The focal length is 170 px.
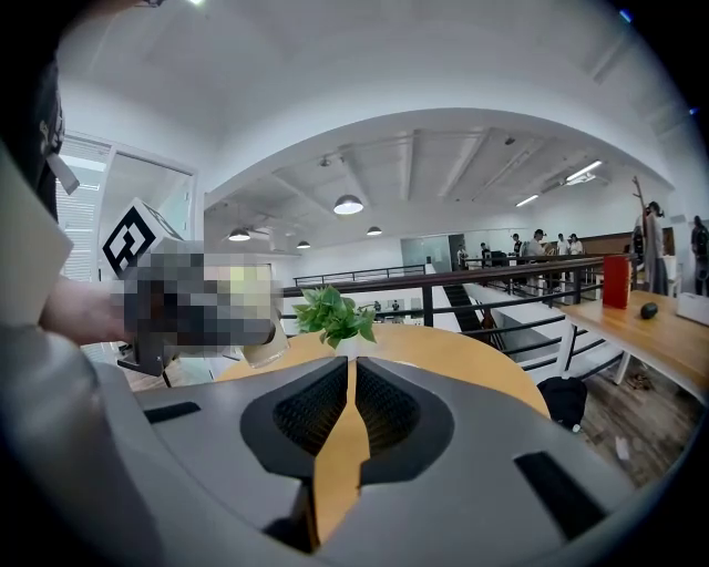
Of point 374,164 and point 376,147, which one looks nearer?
point 376,147

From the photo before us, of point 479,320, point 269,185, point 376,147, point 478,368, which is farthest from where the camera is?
point 479,320

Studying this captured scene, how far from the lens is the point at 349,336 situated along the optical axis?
0.540 meters

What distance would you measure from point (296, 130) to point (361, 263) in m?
5.147

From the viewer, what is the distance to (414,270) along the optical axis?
19.452 feet

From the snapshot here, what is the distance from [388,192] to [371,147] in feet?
7.651

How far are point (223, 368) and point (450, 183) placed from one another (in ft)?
22.258

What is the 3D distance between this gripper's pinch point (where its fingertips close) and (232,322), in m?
0.092

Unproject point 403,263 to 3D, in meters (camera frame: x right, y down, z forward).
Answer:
(1.918, -0.618, 6.076)

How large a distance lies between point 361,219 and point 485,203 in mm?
4966

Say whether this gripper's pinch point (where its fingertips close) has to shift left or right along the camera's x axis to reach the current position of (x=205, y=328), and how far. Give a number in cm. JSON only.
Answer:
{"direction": "left", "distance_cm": 10.8}

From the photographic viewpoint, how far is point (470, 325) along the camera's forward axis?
13.421 feet

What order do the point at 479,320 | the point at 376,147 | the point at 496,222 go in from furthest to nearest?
the point at 496,222 > the point at 479,320 > the point at 376,147

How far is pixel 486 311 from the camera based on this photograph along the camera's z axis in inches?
161.71

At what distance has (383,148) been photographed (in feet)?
10.184

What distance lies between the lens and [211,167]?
1.409 metres

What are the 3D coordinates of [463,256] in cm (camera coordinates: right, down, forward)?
(435.3, -90.8, 582.9)

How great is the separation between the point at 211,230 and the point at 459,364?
19.448 ft

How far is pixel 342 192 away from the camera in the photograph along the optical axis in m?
4.782

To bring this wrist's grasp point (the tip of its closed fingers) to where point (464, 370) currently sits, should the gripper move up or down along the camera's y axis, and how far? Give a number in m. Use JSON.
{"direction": "down", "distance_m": 0.218}

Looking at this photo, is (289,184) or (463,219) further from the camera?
(463,219)

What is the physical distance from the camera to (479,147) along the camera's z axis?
263.5 cm

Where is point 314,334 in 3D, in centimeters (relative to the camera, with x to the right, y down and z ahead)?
(-20.2, 29.3, 84.8)

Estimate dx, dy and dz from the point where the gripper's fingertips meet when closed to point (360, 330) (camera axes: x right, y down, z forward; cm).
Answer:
(3.5, 12.3, 45.6)

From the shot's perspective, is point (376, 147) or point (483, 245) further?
point (483, 245)

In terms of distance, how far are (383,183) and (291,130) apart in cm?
418.7

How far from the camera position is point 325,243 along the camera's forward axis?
20.633ft
